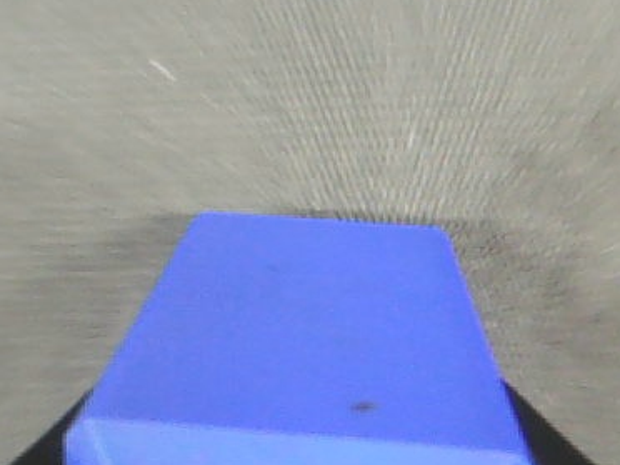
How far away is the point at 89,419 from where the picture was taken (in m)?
0.079

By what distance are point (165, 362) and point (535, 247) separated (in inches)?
4.56

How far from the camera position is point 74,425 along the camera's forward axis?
8.2 cm

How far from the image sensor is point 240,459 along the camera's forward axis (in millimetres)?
78

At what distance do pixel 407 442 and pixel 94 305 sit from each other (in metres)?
0.136

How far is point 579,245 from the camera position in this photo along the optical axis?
0.603ft

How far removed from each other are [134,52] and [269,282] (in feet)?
0.299

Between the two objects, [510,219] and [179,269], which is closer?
[179,269]

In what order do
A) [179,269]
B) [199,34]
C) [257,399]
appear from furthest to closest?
[199,34], [179,269], [257,399]

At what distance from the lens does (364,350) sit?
0.095 m

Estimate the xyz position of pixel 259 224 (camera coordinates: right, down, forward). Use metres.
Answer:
(-0.009, -0.001, 0.146)

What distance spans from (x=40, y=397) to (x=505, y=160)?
0.415 feet

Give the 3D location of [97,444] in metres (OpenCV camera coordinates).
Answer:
(-0.020, 0.020, 0.079)

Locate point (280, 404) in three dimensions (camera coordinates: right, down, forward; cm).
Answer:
(-0.3, 1.7, 8.2)

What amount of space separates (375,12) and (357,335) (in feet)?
0.326

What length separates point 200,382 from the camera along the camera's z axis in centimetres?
8.7

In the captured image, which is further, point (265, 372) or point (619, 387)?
point (619, 387)

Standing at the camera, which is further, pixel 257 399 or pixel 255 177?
pixel 255 177

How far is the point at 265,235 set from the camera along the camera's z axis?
0.459 ft

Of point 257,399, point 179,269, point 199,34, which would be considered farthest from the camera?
point 199,34

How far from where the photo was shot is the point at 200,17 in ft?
0.596

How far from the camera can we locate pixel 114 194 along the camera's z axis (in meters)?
0.192

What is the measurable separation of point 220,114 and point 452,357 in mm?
106
